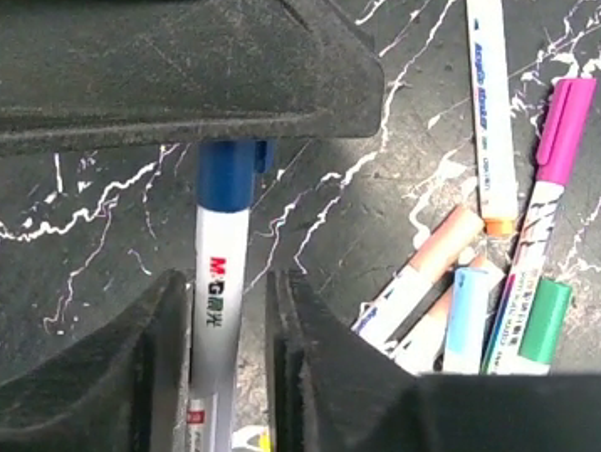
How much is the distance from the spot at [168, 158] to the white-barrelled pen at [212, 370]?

Around 14.6 cm, point to point.

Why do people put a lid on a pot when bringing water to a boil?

A lid traps heat and steam, so the water boils sooner.

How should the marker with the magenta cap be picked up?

Grip it around the middle of its barrel rather than by the cap, so the cap doesn't pull off.

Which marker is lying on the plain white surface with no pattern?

None of them, because the surface is dark with white marble-like veins.

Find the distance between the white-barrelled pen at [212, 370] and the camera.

About 13.9 cm.

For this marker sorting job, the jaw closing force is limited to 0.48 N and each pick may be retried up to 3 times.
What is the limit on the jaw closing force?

The jaw closing force is limited to 0.48 N.

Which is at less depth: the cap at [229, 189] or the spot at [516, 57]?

Going with the cap at [229, 189].

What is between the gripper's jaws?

A white marker with a dark blue cap

